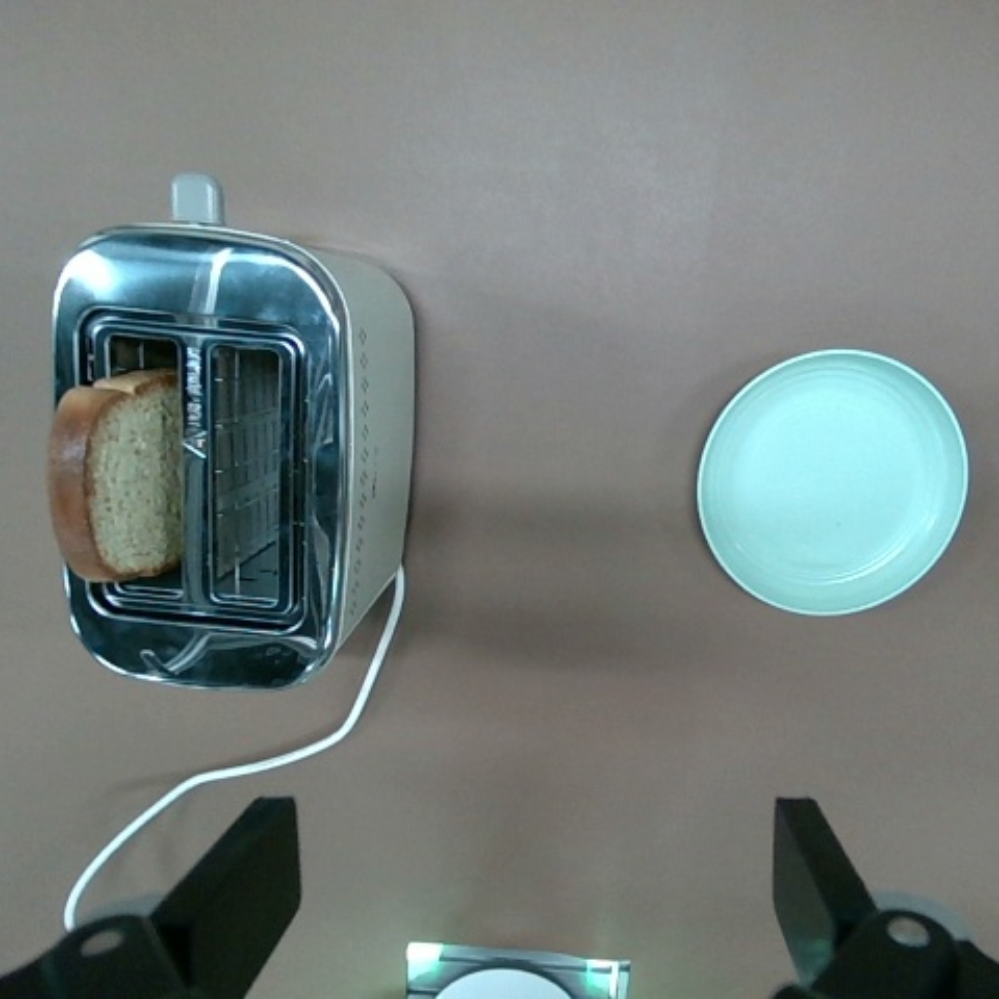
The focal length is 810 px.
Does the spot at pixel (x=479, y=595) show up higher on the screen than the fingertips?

Yes.

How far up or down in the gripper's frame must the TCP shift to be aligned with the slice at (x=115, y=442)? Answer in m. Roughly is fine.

It's 0.07 m up in the gripper's frame.

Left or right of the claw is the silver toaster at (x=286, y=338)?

Easy: left.

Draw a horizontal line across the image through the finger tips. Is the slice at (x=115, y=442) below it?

No.

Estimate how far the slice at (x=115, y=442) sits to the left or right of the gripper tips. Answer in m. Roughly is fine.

About 0.22 m to the left, I think.

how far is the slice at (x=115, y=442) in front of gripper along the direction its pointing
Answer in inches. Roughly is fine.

9 in or so.

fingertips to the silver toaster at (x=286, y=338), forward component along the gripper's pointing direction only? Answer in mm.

That'd be 256 mm.

